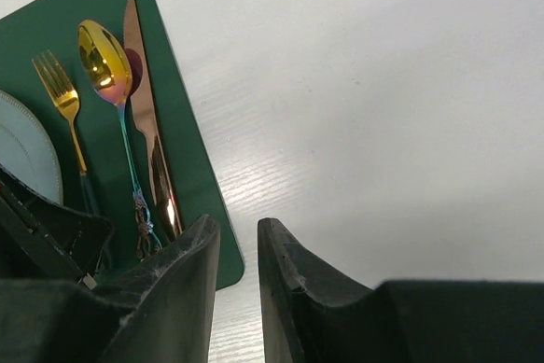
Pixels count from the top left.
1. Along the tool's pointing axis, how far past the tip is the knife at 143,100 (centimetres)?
15.8
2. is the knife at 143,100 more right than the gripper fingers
No.
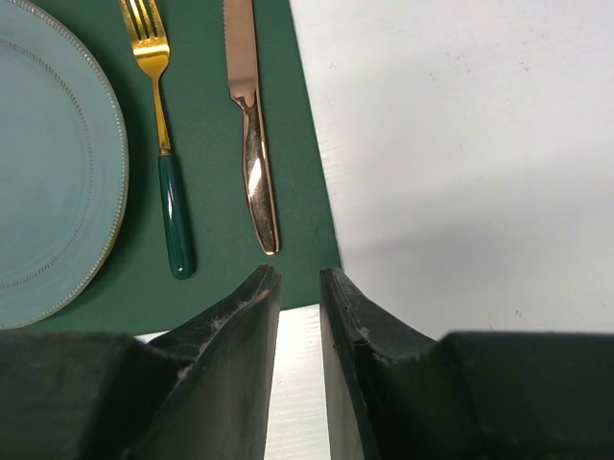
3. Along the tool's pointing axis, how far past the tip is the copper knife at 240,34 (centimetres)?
16.0
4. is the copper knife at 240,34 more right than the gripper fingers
No.
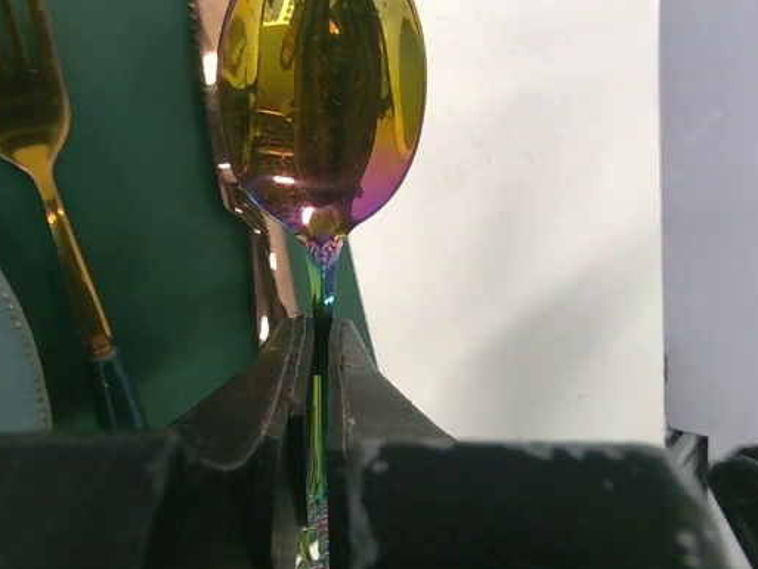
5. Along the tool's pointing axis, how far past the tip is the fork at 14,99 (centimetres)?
3.7
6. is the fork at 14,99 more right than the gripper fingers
No.
